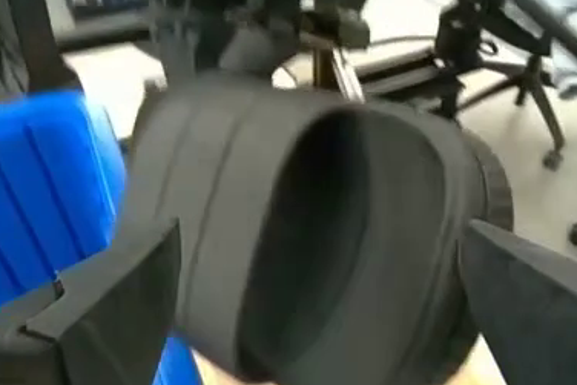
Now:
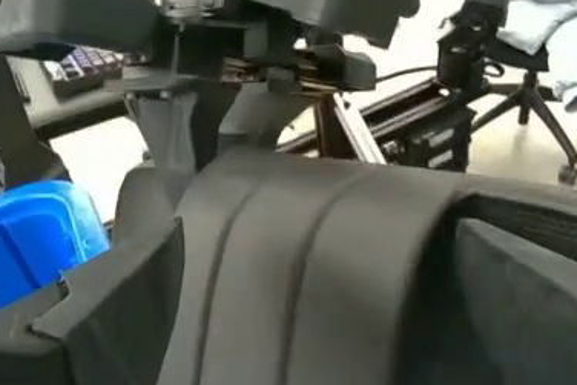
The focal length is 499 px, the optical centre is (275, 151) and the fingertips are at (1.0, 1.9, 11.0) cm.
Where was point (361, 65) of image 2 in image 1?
[354, 24]
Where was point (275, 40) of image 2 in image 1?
out of view
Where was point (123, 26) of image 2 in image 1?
out of view
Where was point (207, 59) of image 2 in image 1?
[216, 1]
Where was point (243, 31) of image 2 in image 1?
out of view
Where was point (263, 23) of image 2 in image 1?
out of view
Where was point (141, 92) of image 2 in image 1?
[160, 21]
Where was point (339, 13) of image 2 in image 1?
out of view
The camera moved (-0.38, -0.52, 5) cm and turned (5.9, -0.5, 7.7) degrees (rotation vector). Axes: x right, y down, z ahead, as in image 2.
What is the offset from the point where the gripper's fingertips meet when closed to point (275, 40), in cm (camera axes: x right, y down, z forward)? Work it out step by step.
Match in image 1: out of view, so can't triangulate
Estimated depth ≈ 20.6 cm
Right of the camera = (x − centre x) × depth / focal length = (275 − 275) × 20.6 / 499 = 0.0 cm
Down from the camera = (y − centre y) × depth / focal length = (40 − 151) × 20.6 / 499 = -4.6 cm
Offset = (right, down, depth) − fingertips = (0.0, -4.6, 20.6) − (1.0, 1.9, 11.0) = (-1.0, -6.5, 9.6) cm
Between the fingers? no
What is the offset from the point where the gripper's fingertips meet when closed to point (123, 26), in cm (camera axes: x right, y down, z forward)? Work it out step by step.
Match in image 1: out of view, so can't triangulate
Estimated depth ≈ 17.3 cm
Right of the camera = (x − centre x) × depth / focal length = (123 − 275) × 17.3 / 499 = -5.3 cm
Down from the camera = (y − centre y) × depth / focal length = (26 − 151) × 17.3 / 499 = -4.3 cm
Offset = (right, down, depth) − fingertips = (-5.3, -4.3, 17.3) − (1.0, 1.9, 11.0) = (-6.3, -6.2, 6.3) cm
Between the fingers? no
